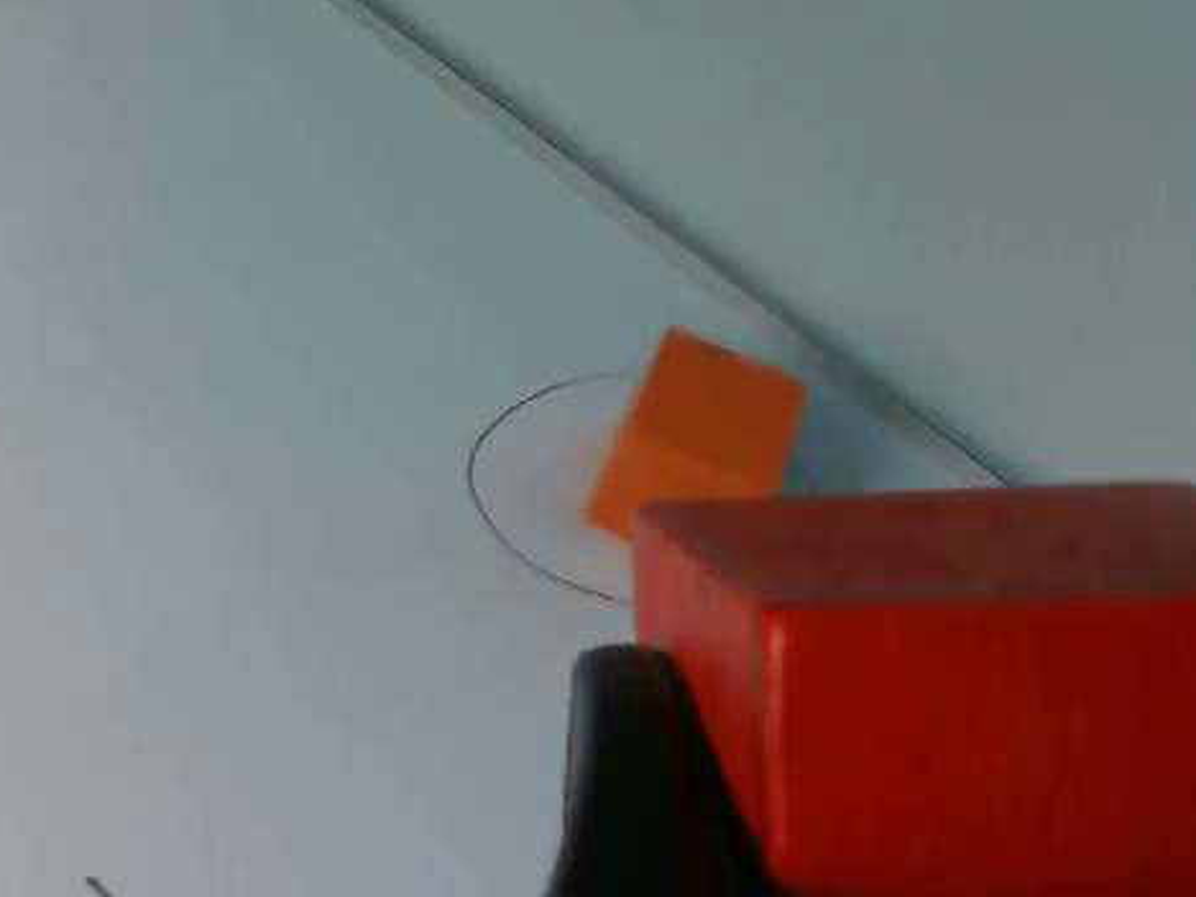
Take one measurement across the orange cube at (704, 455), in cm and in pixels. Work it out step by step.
Actual span ~ 5.0 cm
Opposite edges: (625, 422), (778, 486)
Span in pixels = sqrt((778 - 625)**2 + (486 - 422)**2) = 166 px
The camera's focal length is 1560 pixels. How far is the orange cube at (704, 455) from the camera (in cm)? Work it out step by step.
Depth = focal length * actual span / span in pixels = 1560 * 5.0 / 166 = 47.0 cm
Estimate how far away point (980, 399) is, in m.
0.599
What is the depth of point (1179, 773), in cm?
9.1
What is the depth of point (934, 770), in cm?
9.2
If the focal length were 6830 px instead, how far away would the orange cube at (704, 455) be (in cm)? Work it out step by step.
Depth = focal length * actual span / span in pixels = 6830 * 5.0 / 166 = 205.7 cm
